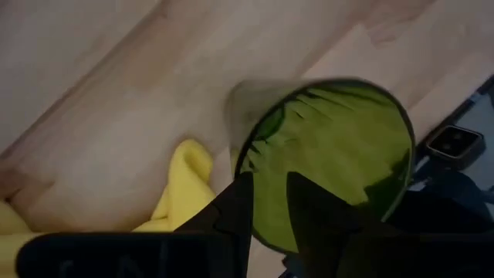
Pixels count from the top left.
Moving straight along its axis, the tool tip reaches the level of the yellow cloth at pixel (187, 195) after 0.11m.
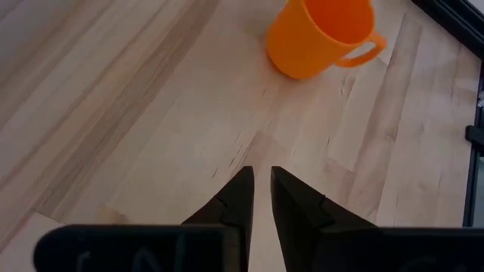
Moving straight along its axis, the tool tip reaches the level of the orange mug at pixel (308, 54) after 0.17m.
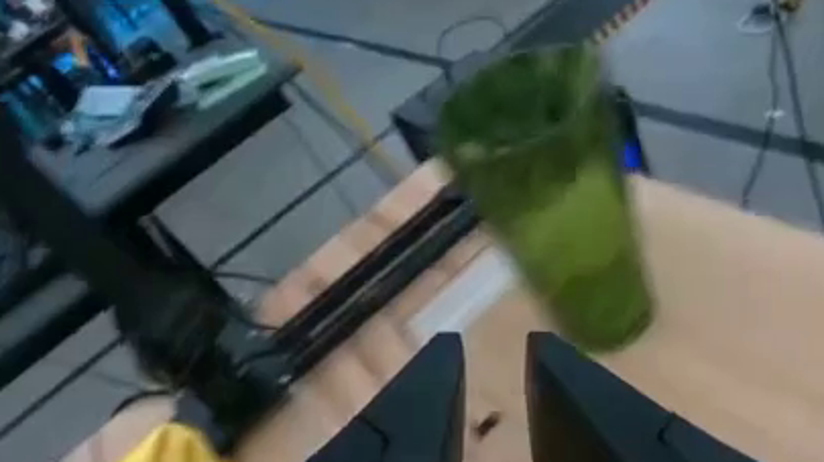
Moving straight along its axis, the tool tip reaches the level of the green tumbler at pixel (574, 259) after 0.22m.
